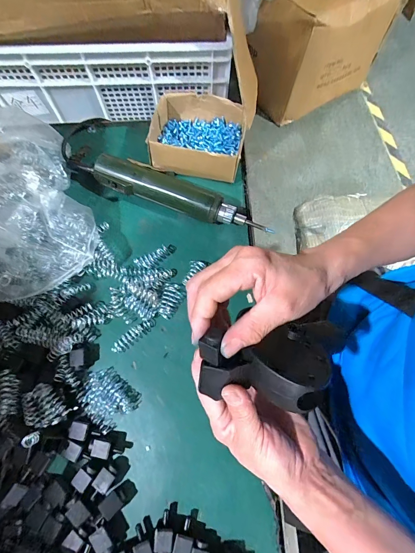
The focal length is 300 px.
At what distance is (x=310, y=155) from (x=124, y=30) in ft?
2.87

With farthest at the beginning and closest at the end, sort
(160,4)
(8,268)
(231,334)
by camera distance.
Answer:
(160,4) > (8,268) > (231,334)

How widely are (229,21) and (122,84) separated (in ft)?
1.03

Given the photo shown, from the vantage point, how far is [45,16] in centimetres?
63.7

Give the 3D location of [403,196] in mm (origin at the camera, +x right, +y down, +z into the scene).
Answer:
(205, -84, 319)

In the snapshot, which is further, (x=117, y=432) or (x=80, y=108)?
(x=80, y=108)

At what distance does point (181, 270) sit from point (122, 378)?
15.1cm

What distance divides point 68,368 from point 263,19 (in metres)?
1.22

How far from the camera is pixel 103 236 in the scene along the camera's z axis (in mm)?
411

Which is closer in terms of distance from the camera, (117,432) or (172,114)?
(117,432)

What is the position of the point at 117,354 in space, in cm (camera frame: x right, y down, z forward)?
(-10.9, 9.5, 37.2)

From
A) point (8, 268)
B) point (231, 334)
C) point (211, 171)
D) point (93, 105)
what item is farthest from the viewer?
point (93, 105)

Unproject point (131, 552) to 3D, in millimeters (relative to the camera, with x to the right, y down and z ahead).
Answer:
(-75, 273, 307)

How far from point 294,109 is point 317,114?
0.12 meters

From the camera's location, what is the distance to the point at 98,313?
1.239 feet

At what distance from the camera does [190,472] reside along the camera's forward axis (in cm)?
33.8

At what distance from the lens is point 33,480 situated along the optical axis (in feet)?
1.05

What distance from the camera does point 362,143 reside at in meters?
1.32

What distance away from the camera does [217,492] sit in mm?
334

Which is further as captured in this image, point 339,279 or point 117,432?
point 117,432

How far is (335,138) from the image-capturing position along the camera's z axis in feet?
4.31

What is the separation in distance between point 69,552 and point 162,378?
0.18 meters

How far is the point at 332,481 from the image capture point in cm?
26.5
